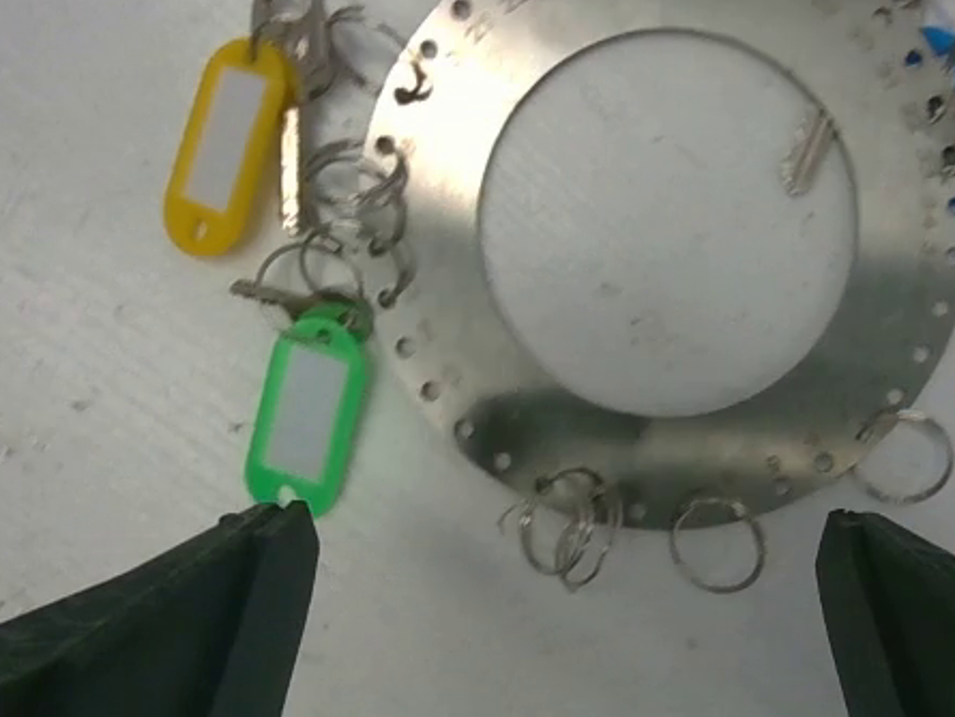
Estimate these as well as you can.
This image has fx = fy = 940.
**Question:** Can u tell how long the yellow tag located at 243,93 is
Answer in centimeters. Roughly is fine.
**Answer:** 5 centimeters

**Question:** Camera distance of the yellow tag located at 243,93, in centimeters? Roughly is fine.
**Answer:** 20 centimeters

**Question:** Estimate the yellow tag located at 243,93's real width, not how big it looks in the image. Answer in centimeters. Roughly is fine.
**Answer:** 2 centimeters

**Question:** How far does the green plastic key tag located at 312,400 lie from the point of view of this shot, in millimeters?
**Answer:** 210 millimeters

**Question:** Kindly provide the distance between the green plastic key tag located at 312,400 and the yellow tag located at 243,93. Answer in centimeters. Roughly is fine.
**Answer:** 7 centimeters

